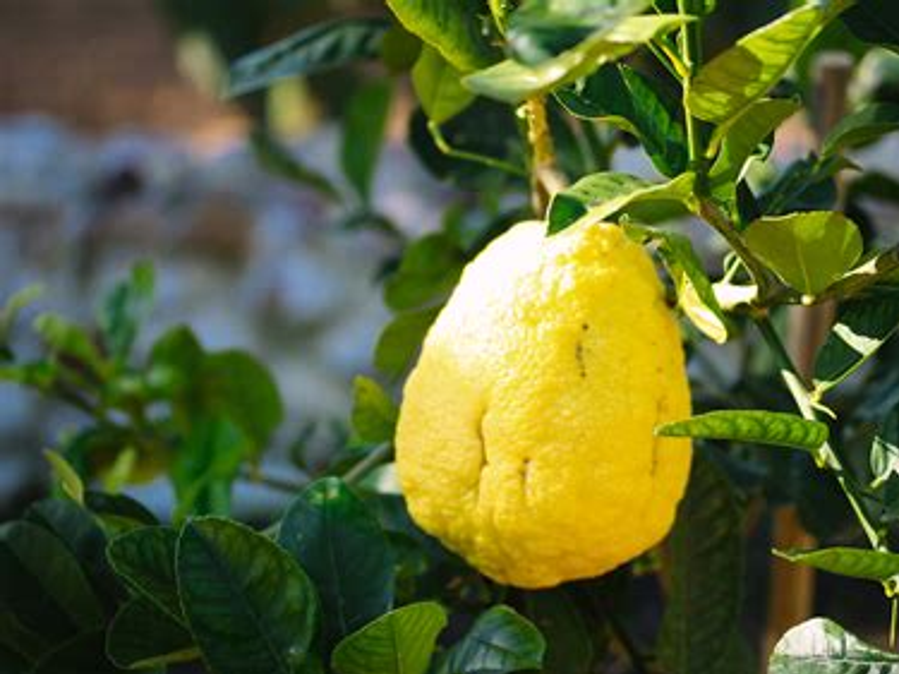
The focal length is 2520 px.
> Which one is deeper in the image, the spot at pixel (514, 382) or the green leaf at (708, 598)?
The green leaf at (708, 598).
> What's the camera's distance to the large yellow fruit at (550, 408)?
90.9 cm.
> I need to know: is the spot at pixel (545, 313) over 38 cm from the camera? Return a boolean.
True
